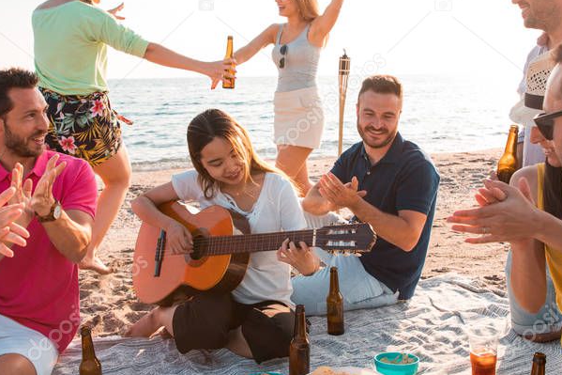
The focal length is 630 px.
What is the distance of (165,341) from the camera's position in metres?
4.38

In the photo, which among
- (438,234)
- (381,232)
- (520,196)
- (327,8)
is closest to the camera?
(520,196)

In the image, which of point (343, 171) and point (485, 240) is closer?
point (485, 240)

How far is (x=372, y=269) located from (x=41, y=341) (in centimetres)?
233

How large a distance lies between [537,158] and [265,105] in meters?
27.6

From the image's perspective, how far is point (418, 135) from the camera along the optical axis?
20007 mm

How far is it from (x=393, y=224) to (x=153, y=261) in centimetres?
170

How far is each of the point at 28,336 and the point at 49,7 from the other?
7.98 feet

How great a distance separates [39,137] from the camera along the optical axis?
3.77 m

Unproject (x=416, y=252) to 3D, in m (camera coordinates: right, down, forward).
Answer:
(0.98, 0.47, 4.66)

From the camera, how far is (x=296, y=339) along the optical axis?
351cm

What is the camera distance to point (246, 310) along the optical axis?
163 inches

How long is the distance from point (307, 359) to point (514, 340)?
1.45 meters

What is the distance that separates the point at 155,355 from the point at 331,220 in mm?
1908

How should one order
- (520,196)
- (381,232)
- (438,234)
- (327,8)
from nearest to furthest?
(520,196) → (381,232) → (327,8) → (438,234)

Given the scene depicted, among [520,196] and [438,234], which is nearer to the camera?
[520,196]

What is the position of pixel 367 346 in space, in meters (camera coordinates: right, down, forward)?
(0.56, 1.03, 4.19)

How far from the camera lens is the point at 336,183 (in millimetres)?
3947

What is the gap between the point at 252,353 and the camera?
13.0 ft

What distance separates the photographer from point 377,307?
479 centimetres

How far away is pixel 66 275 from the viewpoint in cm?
378

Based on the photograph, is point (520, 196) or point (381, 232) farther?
point (381, 232)

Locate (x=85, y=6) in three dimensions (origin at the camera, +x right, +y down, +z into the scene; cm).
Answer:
(-144, -134, 461)
